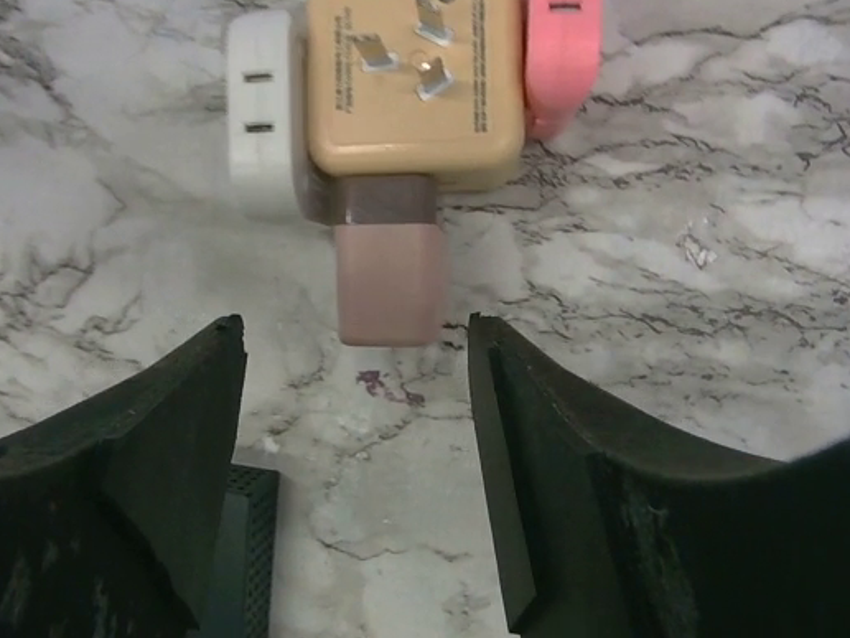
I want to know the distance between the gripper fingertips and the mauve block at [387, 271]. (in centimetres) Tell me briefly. 2.3 centimetres.
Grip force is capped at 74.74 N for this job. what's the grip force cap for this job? 74.74 N
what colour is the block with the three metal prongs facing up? It's a tan, light orange colour.
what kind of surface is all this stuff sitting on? It's on a white and grey marble-patterned surface.
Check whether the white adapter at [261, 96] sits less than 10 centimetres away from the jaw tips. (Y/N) Y.
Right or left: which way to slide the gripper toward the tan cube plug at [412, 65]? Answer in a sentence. That's right.
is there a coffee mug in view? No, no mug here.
